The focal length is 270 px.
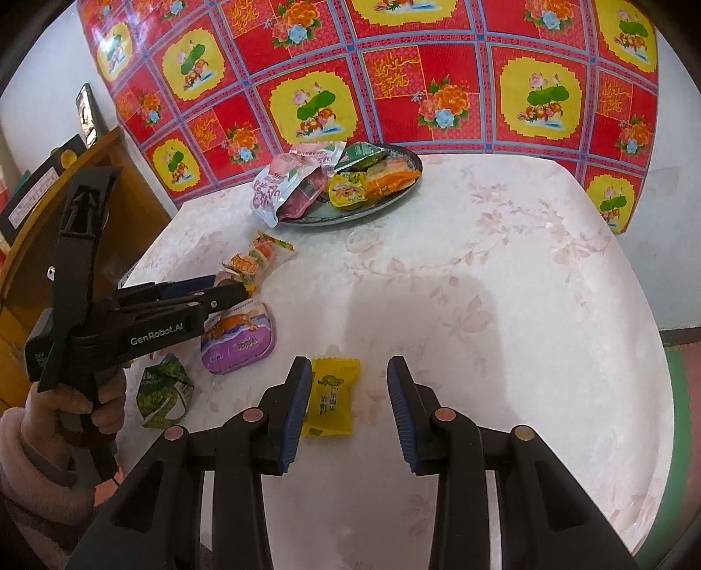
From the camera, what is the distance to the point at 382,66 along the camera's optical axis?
226mm

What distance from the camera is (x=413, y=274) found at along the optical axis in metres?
0.186

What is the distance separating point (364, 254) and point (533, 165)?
23.7 centimetres

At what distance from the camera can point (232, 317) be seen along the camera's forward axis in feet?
0.610

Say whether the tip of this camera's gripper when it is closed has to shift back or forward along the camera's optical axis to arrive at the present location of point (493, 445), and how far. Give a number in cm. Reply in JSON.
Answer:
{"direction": "back", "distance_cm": 6.4}

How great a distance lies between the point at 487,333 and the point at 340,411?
9.5 cm

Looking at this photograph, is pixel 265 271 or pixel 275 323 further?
pixel 265 271

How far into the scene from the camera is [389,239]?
21.5cm

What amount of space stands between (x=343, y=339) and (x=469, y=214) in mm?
149

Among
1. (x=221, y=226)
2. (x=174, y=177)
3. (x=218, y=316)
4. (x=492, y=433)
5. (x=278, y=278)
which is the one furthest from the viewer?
(x=174, y=177)

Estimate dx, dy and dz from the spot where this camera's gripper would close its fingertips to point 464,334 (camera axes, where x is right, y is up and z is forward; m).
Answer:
(0.066, 0.013, 0.019)

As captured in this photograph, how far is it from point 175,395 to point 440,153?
1.257 ft

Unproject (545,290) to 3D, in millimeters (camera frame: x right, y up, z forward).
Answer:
(129, 3, 145)

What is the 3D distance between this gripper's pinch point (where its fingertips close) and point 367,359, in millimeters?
29

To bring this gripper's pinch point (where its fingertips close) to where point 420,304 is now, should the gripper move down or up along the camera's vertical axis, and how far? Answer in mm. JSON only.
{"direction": "up", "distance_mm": 30}

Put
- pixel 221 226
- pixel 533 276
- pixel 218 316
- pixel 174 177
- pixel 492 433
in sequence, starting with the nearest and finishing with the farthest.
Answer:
pixel 492 433 < pixel 533 276 < pixel 218 316 < pixel 221 226 < pixel 174 177

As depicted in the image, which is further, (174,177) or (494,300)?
(174,177)

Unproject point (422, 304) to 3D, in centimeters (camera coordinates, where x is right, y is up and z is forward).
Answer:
(4.6, -0.7, 16.9)

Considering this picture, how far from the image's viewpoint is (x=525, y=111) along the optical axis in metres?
0.217

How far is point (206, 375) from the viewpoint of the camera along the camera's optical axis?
178mm

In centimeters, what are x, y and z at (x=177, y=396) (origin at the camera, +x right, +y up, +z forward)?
(-12.4, -7.3, 15.2)

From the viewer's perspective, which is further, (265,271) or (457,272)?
(265,271)

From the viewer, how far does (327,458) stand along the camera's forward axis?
125mm

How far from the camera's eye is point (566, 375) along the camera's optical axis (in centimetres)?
11.1

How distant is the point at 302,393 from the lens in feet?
0.322

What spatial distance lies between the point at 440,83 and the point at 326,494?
383mm

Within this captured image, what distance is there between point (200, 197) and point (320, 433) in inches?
18.29
